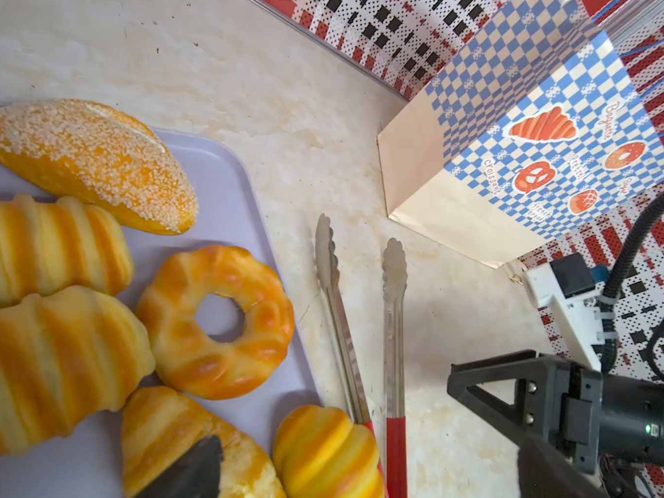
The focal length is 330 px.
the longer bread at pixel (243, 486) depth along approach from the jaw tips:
1.9 inches
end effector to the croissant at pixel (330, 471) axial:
2.9 inches
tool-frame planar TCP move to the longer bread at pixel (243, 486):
left: 2.6 inches, then down: 3.5 inches
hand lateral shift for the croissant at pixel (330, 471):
left: 0.9 inches
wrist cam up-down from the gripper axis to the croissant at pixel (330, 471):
down: 4.5 inches
